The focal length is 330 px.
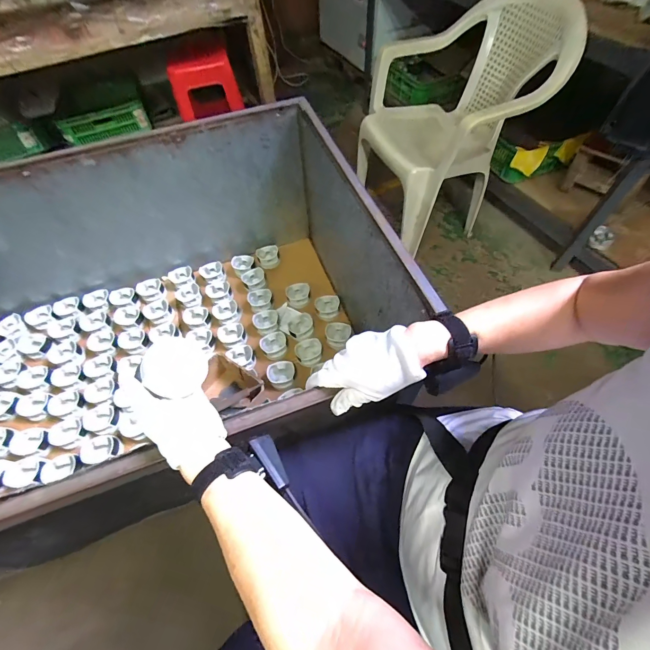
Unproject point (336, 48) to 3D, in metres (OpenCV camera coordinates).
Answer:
(0.070, -1.681, 1.996)

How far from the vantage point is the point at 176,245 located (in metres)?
1.08

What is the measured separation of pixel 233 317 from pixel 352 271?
0.39 metres

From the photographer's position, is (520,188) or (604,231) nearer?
(604,231)

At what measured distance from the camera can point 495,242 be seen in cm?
136.1

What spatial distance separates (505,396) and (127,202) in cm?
130.5

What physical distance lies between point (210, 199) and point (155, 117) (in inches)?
50.65

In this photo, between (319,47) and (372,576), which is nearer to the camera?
(372,576)

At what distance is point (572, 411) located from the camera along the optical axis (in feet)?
0.76

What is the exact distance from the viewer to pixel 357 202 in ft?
2.17

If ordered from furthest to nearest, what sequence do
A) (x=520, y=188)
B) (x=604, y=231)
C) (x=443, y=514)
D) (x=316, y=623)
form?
(x=520, y=188) → (x=604, y=231) → (x=443, y=514) → (x=316, y=623)

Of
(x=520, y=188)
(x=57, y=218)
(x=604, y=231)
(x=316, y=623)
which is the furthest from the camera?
(x=520, y=188)

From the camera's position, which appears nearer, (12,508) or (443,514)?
(443,514)

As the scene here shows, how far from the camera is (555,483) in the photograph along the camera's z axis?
0.22m

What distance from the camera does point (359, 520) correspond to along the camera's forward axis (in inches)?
17.51

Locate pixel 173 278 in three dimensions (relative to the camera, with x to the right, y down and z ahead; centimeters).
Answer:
(-50.0, -15.2, 108.5)

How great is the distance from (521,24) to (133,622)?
6.806 feet

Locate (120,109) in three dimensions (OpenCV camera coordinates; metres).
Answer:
(-0.940, -0.992, 1.512)

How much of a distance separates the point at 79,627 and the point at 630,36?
2.10 meters

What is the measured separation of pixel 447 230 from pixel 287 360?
1.01m

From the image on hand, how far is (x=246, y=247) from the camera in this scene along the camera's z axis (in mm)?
1180

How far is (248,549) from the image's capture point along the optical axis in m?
0.28

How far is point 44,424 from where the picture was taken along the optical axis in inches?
33.86
